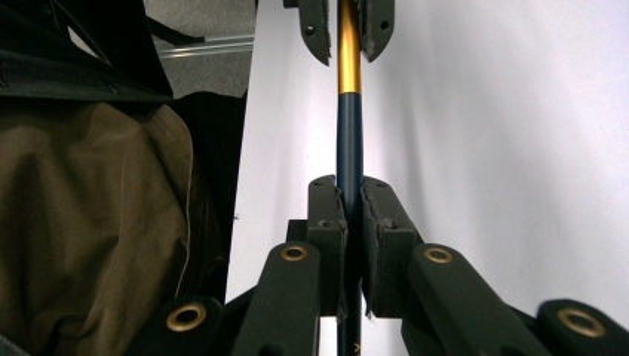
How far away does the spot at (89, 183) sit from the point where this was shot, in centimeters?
about 25.9 cm

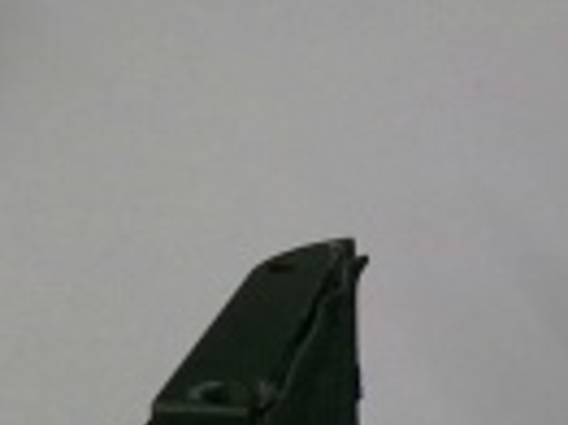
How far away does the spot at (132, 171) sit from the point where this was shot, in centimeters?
about 29.7 cm

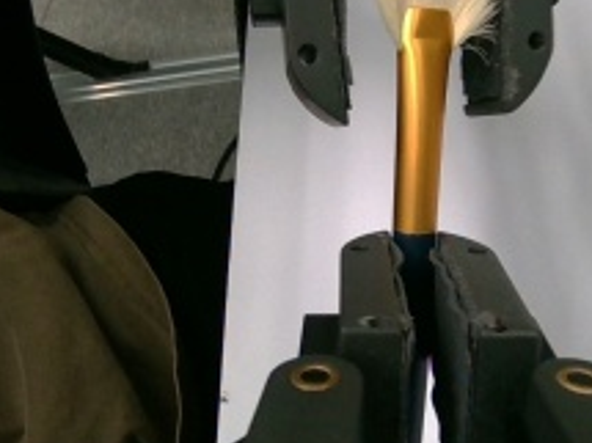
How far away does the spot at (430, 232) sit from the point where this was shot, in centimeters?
about 9.2 cm

